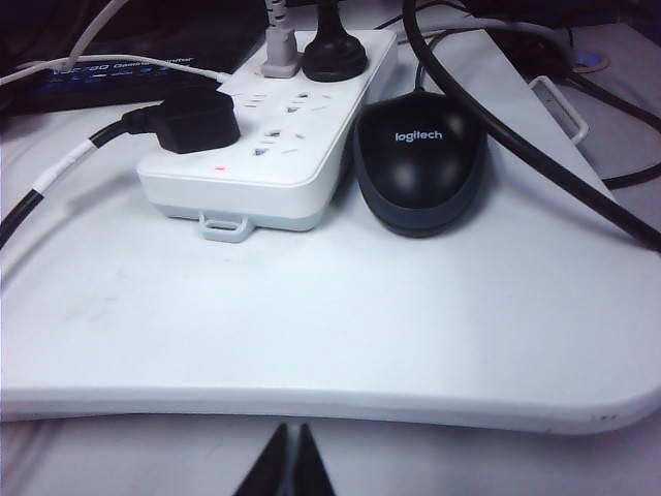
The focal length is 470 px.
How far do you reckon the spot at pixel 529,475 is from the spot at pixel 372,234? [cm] Around 11.1 cm, point to point.
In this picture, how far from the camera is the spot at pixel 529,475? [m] 0.155 m, roughly.
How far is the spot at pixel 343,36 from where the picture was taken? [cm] That's 26.7 cm.
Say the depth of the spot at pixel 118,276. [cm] That's 21.0 cm.
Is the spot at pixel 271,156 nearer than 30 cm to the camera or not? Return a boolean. true
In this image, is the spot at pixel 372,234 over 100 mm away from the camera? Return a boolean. true
